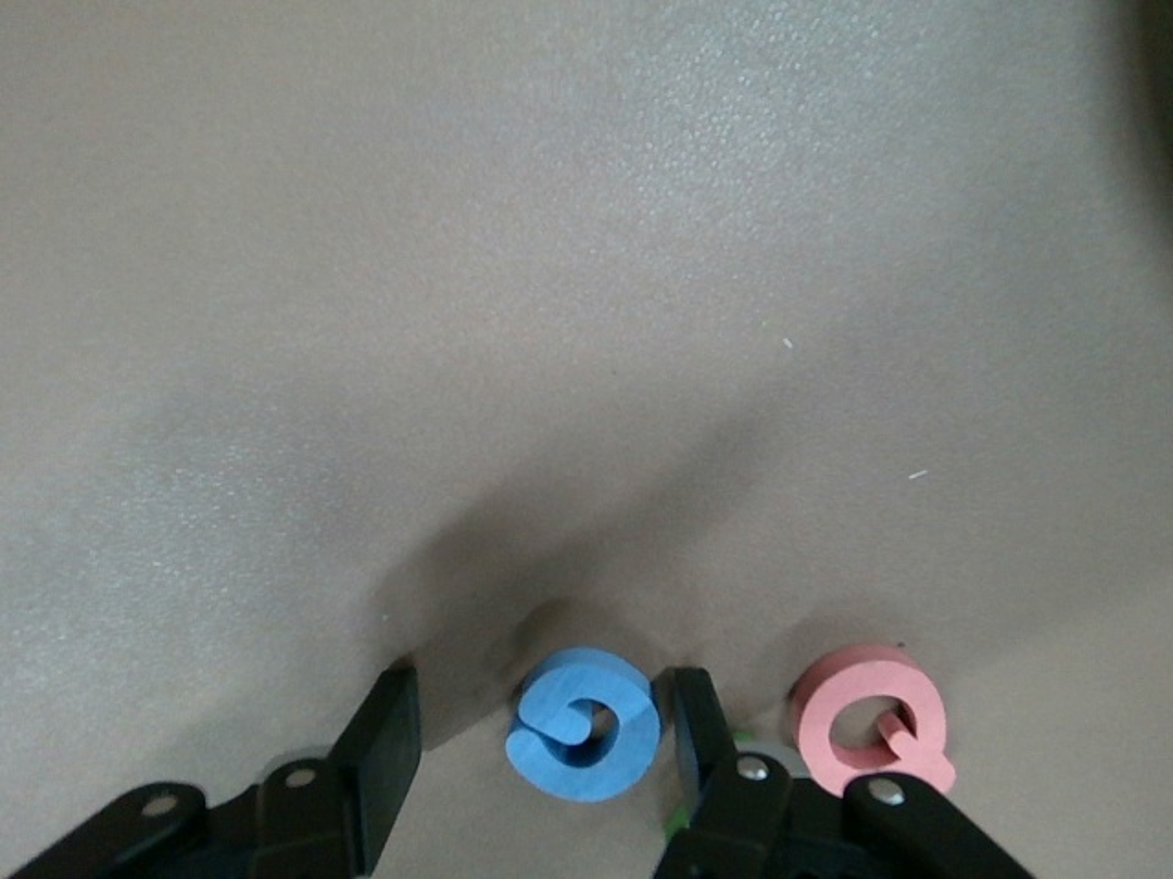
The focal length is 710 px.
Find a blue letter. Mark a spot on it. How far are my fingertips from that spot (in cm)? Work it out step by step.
Where the fingertips would meet: pixel (543, 700), depth ≈ 16.4 cm
Blue letter: pixel (583, 724), depth ≈ 14.7 cm
Ahead = object depth − fingertip depth = 14.7 − 16.4 = -1.7 cm
Right of the fingertips ≈ 0.9 cm
Down from the fingertips ≈ -0.1 cm
Straight-line distance = √(ahead² + right² + down²) = √((-1.7)² + 0.9² + (-0.1)²) = 1.9 cm
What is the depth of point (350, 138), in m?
0.135
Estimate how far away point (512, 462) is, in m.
0.146
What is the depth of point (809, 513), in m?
0.150
